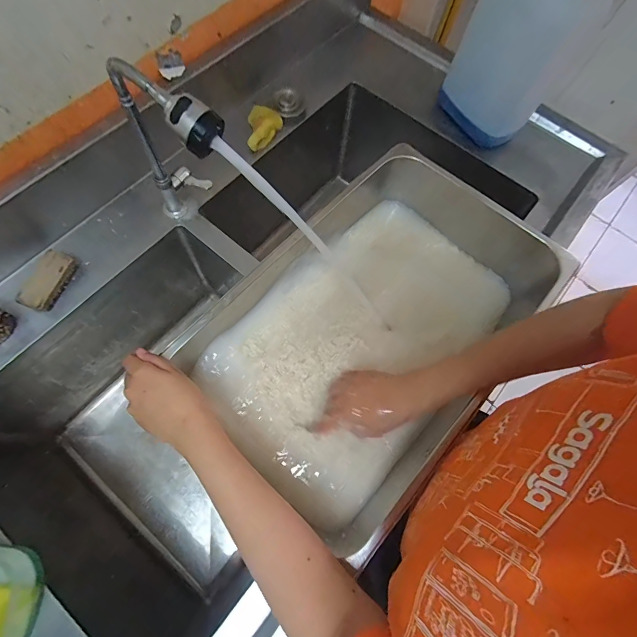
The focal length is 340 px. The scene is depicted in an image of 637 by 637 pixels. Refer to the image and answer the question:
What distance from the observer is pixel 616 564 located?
17.5 cm

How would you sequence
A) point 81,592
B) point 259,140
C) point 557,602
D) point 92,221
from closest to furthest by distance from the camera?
point 557,602
point 81,592
point 92,221
point 259,140

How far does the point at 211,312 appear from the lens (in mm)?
433

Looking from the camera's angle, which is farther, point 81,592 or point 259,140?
point 259,140

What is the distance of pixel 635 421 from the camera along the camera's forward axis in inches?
8.31

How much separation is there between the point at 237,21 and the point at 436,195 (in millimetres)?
497

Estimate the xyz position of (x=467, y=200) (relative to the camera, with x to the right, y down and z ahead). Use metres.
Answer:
(0.225, -0.179, 0.530)

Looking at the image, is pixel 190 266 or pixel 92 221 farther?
pixel 190 266

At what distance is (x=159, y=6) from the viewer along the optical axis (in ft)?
1.746

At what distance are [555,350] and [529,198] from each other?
1.639 feet

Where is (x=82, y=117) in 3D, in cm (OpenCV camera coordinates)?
(-37.8, -32.1, 54.6)

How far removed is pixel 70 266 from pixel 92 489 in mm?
457

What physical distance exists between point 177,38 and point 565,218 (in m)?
0.791

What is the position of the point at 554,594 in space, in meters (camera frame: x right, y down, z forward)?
(0.126, 0.148, 0.183)

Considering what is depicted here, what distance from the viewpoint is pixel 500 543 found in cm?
21.5

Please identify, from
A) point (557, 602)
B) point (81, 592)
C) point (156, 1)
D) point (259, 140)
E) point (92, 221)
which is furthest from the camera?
point (259, 140)

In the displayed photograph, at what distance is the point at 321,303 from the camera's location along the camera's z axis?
1.746 ft

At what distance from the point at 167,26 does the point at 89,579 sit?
86.1 centimetres

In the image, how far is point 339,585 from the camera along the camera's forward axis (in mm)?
290

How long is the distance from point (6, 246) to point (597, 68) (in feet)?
4.752

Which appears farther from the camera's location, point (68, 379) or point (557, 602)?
point (68, 379)

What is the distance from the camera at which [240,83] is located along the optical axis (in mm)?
681

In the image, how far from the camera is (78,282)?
1.918 feet
